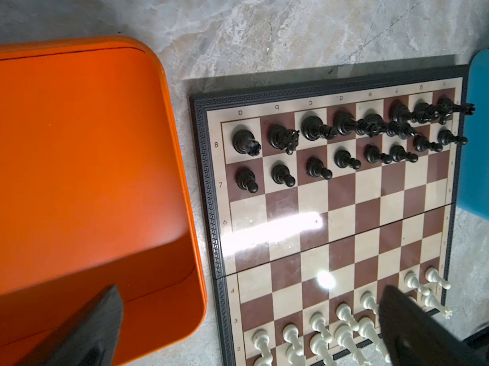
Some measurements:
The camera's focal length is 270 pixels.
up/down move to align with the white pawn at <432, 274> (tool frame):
182 millimeters down
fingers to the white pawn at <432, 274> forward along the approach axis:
155 millimeters
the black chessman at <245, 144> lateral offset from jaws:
1 millimeter to the left
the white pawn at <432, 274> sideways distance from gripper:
217 millimeters to the right
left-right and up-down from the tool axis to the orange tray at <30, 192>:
148 millimeters to the left, 23 millimeters down
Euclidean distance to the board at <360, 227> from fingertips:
213 millimeters
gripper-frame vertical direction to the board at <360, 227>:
down
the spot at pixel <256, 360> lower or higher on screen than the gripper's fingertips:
lower
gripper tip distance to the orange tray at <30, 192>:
175 millimeters
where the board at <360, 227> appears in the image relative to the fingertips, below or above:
above
